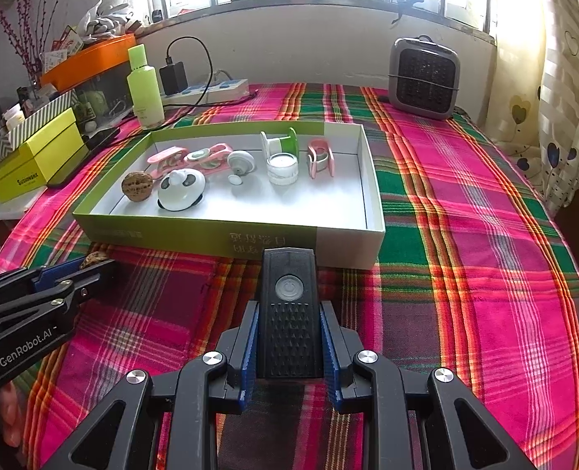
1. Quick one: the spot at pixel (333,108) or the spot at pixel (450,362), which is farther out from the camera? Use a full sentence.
Between the spot at pixel (450,362) and the spot at pixel (333,108), the more distant from the lens is the spot at pixel (333,108).
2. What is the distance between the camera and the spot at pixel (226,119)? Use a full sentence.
The distance between the lens and the spot at pixel (226,119) is 33.6 cm.
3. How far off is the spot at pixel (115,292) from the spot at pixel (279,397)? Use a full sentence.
The distance of the spot at pixel (279,397) from the spot at pixel (115,292) is about 13.7 cm.
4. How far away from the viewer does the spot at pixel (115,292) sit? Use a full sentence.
The spot at pixel (115,292) lies at roughly 15.2 cm from the camera.
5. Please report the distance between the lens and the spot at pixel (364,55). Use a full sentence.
The picture puts the spot at pixel (364,55) at a depth of 47.9 cm.
